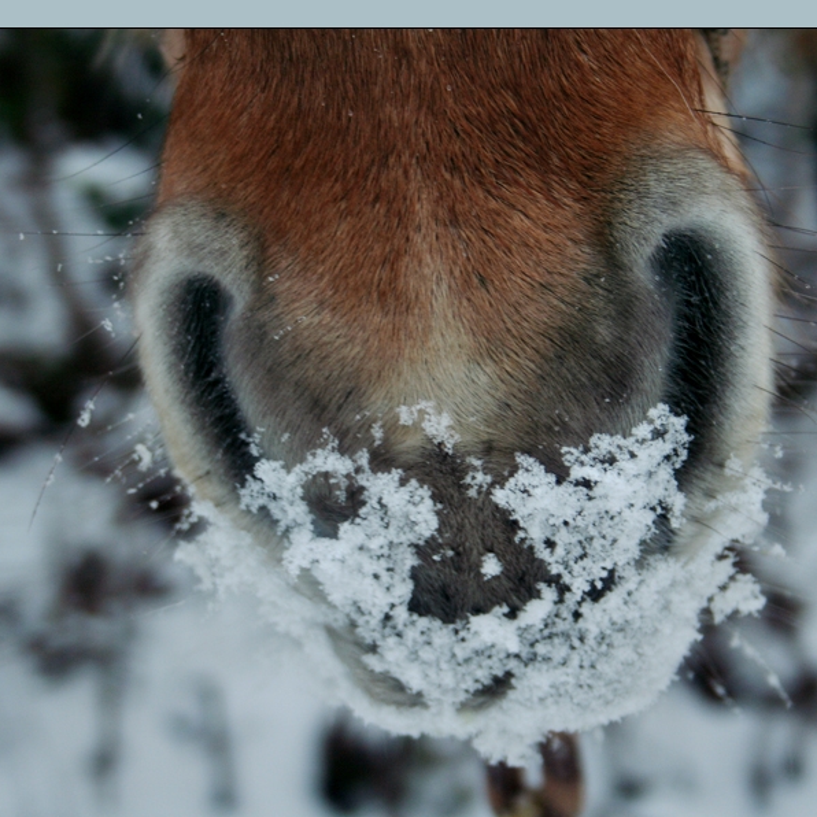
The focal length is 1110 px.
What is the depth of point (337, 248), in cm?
21.0
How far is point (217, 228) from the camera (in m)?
0.219
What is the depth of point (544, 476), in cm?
20.5
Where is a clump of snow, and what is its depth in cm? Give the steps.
Location: (527, 644)
Opposite edges: (202, 579), (753, 583)
Apparent size = sqrt((753 - 202)**2 + (583 - 579)**2) = 551 px
True size ~ 11.0 cm
Depth = focal length * true size / apparent size = 1110 * 11.0 / 551 = 22.2 cm
